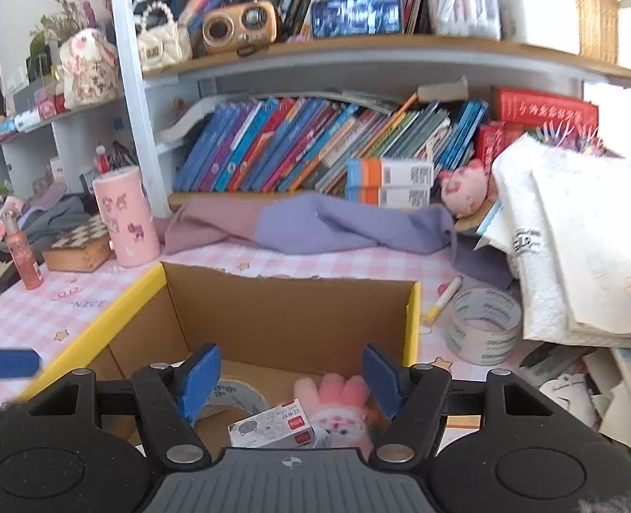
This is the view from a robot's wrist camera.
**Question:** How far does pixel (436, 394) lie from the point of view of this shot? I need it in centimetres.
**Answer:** Approximately 7.8 cm.

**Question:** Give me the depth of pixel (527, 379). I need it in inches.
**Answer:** Around 11.5 in.

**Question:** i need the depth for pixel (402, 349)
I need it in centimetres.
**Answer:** About 28.9 cm from the camera.

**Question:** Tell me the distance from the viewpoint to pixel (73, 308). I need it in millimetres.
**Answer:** 460 mm.

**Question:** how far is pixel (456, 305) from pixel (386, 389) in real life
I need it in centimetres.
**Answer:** Estimated: 30.0 cm.

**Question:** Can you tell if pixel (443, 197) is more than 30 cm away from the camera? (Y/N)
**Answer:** Y.

